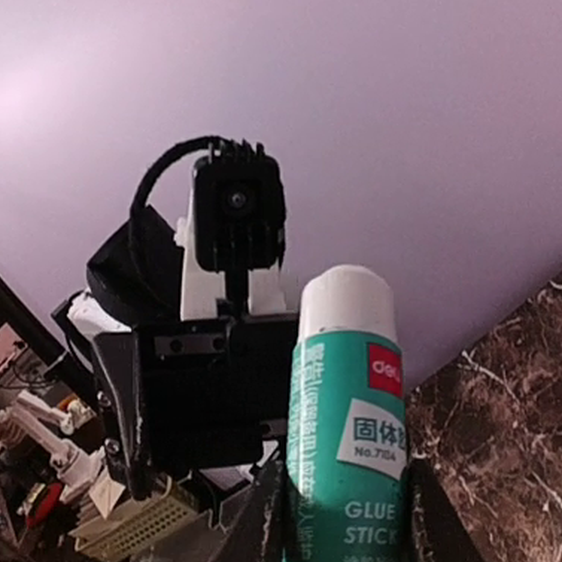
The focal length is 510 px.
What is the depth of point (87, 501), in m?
0.807
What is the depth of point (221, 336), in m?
0.221
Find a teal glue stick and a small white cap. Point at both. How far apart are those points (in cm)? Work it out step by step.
Teal glue stick: at (346, 413), depth ≈ 8.6 cm
Small white cap: at (349, 298), depth ≈ 10.5 cm
Offset across the image ≈ 1.8 cm
Depth offset = 10.5 - 8.6 = 1.9 cm
Distance = √(offset across the image² + depth offset²) = √(1.8² + 1.9²) = 2.6 cm
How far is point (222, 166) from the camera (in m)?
0.201
